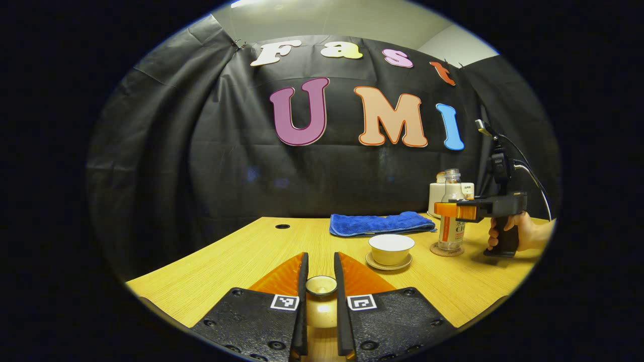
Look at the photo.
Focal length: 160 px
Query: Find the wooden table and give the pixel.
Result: column 226, row 266
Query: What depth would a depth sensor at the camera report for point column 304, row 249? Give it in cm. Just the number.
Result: 36.3
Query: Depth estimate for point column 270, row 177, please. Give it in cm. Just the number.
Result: 66.3
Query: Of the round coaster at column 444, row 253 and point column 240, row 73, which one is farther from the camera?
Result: point column 240, row 73
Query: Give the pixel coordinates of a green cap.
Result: Not found
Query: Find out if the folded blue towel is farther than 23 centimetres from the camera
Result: Yes
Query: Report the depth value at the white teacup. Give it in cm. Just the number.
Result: 24.4
